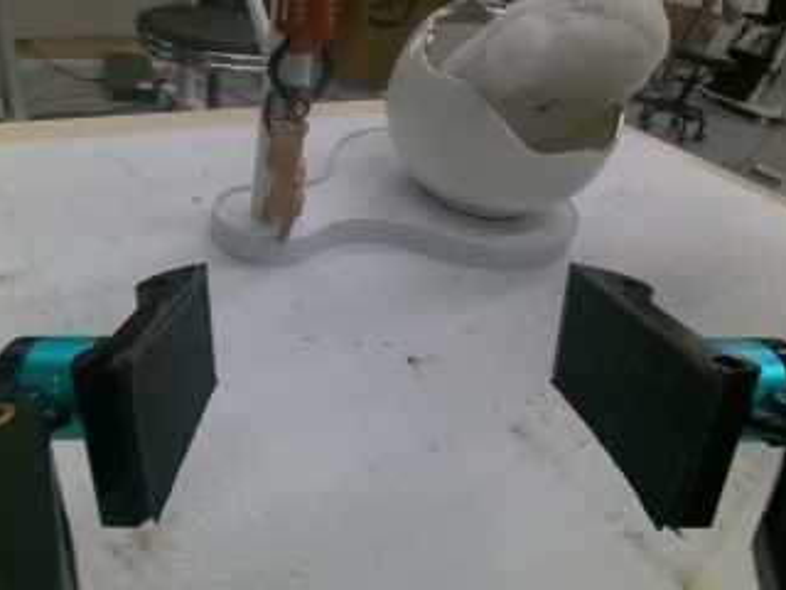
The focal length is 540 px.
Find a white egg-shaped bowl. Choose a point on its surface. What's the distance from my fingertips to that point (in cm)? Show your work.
Where the fingertips would meet: pixel (384, 330), depth ≈ 11.4 cm
White egg-shaped bowl: pixel (497, 178), depth ≈ 28.5 cm
Ahead = object depth − fingertip depth = 28.5 − 11.4 = 17.1 cm
Right of the fingertips ≈ 7.5 cm
Down from the fingertips ≈ -7.0 cm
Straight-line distance = √(ahead² + right² + down²) = √(17.1² + 7.5² + (-7.0)²) = 19.9 cm
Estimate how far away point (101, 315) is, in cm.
21.8
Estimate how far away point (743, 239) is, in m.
0.42
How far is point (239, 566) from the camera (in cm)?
15.1
